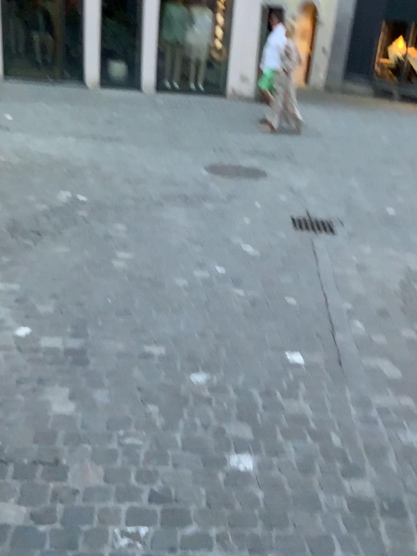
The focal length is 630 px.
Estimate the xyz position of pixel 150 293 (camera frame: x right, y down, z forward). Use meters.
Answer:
(-0.35, 0.10, 3.86)

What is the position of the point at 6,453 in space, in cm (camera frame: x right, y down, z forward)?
(-71, 61, 219)

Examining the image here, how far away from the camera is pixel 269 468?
2257 mm

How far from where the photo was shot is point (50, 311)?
3446 millimetres

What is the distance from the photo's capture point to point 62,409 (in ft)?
8.18

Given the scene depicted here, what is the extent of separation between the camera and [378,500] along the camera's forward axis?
2129 mm

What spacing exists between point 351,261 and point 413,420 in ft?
7.81

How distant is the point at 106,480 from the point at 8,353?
3.47 feet

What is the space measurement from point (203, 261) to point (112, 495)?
267 centimetres

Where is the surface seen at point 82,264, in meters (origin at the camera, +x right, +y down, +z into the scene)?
(-0.85, -0.09, 4.25)

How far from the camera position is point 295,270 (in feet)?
15.0

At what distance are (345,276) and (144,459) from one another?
2.73 m

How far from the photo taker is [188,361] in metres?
3.02

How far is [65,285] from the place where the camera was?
3863 millimetres

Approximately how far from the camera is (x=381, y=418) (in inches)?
106

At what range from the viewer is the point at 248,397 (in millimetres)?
2745

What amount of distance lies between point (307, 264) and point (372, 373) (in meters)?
1.74
